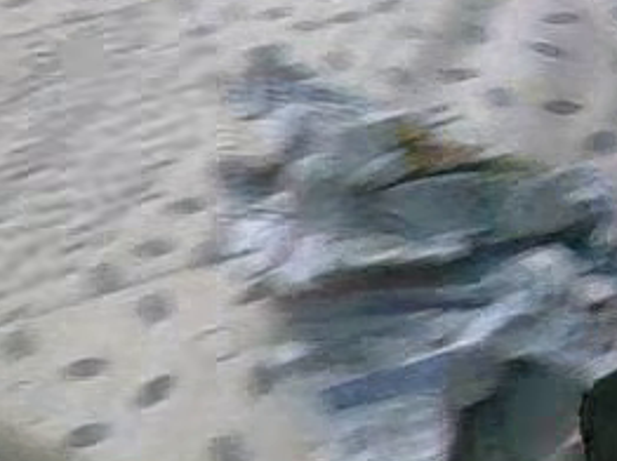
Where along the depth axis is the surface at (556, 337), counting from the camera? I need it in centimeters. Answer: Its depth is about 15.8 centimeters.
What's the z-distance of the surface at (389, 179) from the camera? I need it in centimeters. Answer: It's roughly 17.0 centimeters from the lens.
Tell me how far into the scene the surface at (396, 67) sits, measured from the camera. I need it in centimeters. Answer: Around 24.6 centimeters.
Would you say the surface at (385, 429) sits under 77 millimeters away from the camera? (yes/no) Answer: no
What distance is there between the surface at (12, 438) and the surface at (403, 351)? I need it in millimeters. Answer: Around 77 millimeters.
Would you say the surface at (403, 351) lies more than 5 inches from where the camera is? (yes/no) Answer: yes
